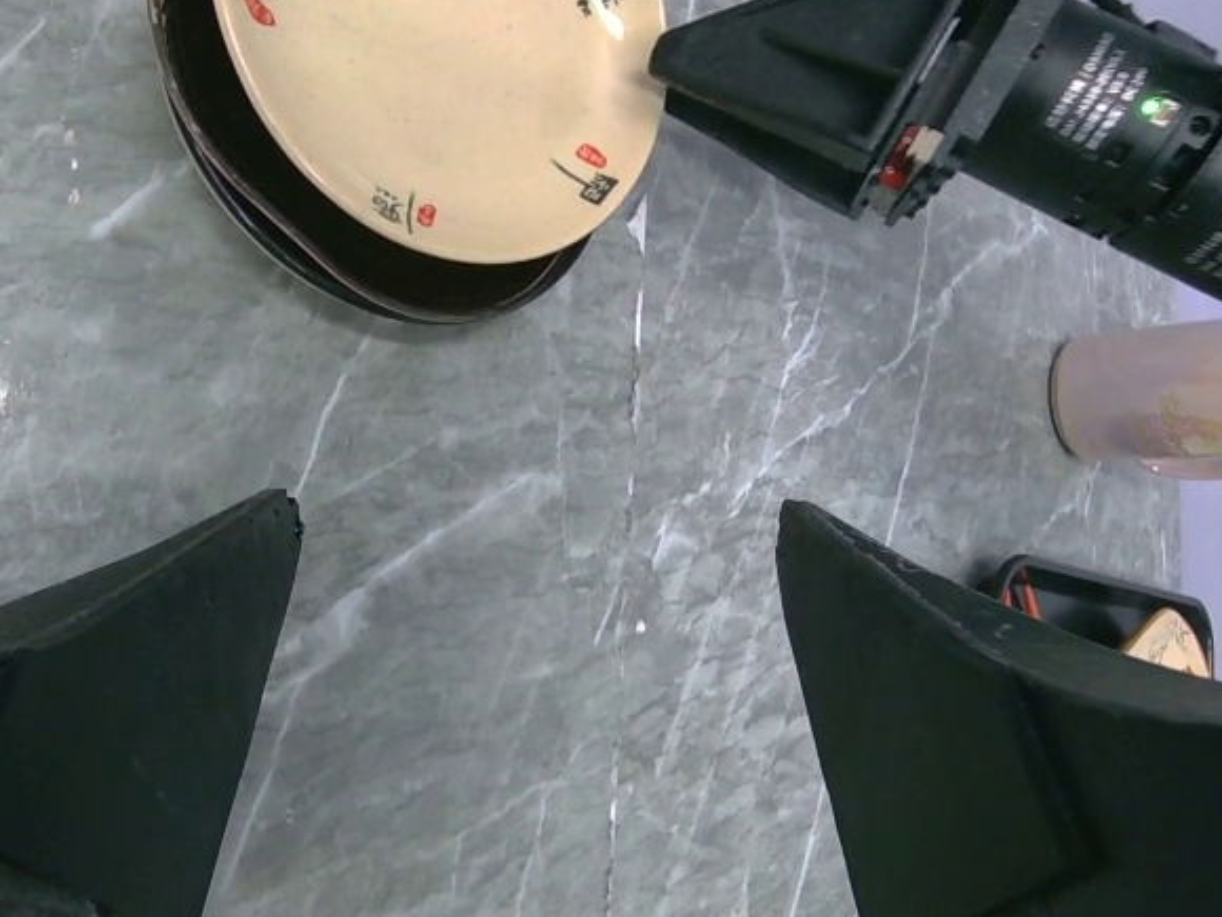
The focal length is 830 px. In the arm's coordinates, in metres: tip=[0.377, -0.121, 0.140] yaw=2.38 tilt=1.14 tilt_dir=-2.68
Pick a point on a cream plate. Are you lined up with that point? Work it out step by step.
Cream plate: pixel (443, 62)
Spot straight below the gripper: (301, 518)
Offset right in the image ≈ 0.025 m
Offset up in the image ≈ 0.142 m
Image right, in the arm's axes = (cos(yaw), sin(yaw)) = (cos(2.38), sin(2.38)) = (-0.724, 0.690)
Image up, in the arm's axes = (-sin(yaw), cos(yaw)) = (-0.690, -0.724)
Move = offset right × image right + offset up × image up = 0.025 × (-0.724, 0.690) + 0.142 × (-0.690, -0.724) = (-0.116, -0.086) m
Goal = tip + move = (0.377, -0.121) + (-0.116, -0.086) = (0.261, -0.207) m
Length of the move = √((-0.116)² + (-0.086)²) = 0.144 m
Lined up (within 0.02 m)? 0.144 ≥ 0.02, so no
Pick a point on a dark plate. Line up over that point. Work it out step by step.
Dark plate: pixel (300, 226)
Spot straight below the gripper: (301, 518)
Offset right in the image ≈ -0.018 m
Offset up in the image ≈ 0.077 m
Image right, in the arm's axes = (cos(yaw), sin(yaw)) = (cos(2.38), sin(2.38)) = (-0.724, 0.690)
Image up, in the arm's axes = (-sin(yaw), cos(yaw)) = (-0.690, -0.724)
Move = offset right × image right + offset up × image up = -0.018 × (-0.724, 0.690) + 0.077 × (-0.690, -0.724) = (-0.040, -0.068) m
Goal = tip + move = (0.377, -0.121) + (-0.040, -0.068) = (0.337, -0.189) m
Length of the move = √((-0.040)² + (-0.068)²) = 0.079 m
Lined up to begin with (within 0.02 m)? 0.079 ≥ 0.02, so no
